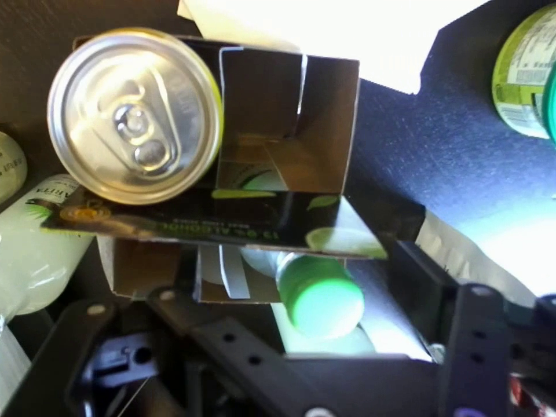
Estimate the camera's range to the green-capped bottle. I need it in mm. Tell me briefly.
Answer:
Roughly 139 mm from the viewpoint.
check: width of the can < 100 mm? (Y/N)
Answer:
Y
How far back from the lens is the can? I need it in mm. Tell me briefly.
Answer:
Maybe 139 mm.
